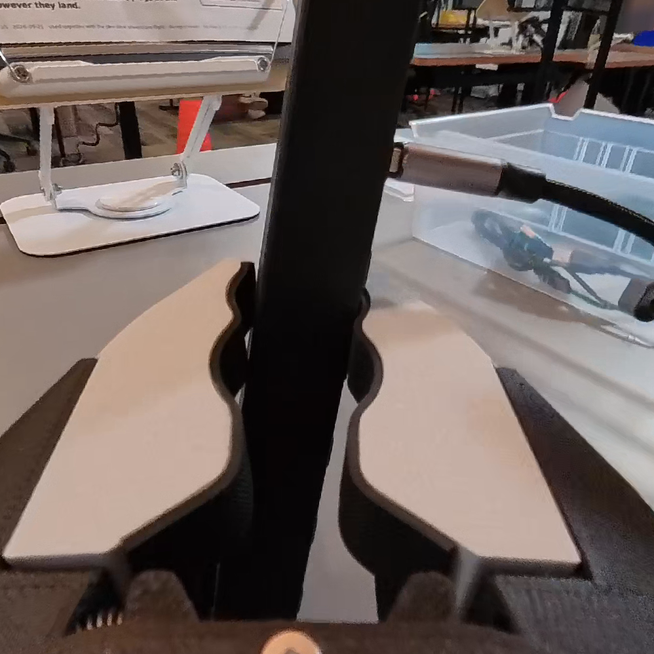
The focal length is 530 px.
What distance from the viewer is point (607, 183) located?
13.18 inches

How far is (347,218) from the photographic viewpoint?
10.3 centimetres

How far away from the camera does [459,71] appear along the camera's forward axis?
251.9 centimetres

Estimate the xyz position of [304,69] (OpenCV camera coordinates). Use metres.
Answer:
(-0.004, -0.046, 0.093)

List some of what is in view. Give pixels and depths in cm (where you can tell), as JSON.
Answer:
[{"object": "short USB cable", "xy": [624, 221]}, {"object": "document stand", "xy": [130, 75], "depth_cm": 37.2}, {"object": "black hub", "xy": [338, 187], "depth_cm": 10.1}]

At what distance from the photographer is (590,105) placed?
1391mm

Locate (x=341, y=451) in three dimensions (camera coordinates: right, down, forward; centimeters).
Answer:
(0.7, 5.9, 25.8)

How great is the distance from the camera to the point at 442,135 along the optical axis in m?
0.420

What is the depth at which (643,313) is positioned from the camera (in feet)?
1.083

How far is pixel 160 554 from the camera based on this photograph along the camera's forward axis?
0.066 m

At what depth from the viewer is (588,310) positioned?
0.389m
